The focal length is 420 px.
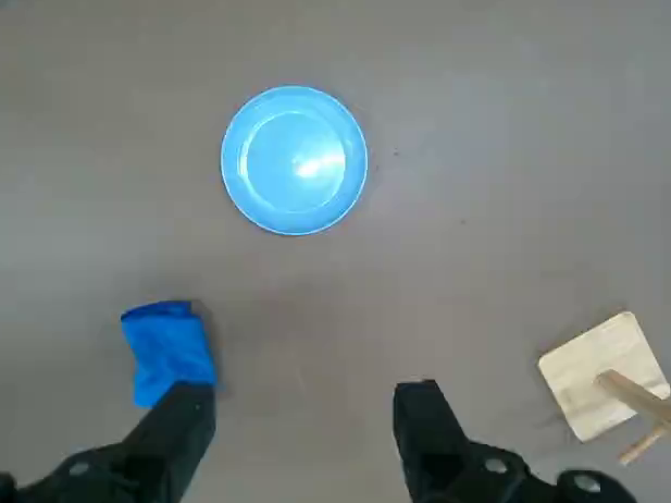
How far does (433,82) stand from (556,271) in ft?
1.08

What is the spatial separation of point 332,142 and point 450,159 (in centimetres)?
16.9

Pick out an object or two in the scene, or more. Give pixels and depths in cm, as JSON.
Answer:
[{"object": "cloth", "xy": [166, 351], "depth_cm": 59.1}, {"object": "plate", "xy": [294, 160], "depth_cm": 58.4}]

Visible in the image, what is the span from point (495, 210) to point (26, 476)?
0.82 metres

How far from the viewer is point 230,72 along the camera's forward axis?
575mm

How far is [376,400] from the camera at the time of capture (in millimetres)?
642

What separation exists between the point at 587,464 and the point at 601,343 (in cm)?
20.4

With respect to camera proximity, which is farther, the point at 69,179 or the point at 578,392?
the point at 578,392

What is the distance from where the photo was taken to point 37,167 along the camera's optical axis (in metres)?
0.58

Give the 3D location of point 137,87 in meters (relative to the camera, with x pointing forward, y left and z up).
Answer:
(0.574, 0.271, 0.224)

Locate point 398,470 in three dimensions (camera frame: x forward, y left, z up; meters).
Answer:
(0.658, -0.100, -0.348)

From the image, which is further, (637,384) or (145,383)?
(637,384)

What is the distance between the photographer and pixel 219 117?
58.2 centimetres

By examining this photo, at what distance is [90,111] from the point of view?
1.891ft

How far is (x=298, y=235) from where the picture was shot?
1.987 feet

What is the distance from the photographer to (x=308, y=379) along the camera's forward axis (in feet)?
2.08

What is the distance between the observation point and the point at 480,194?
604 mm

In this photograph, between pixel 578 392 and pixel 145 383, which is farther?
pixel 578 392
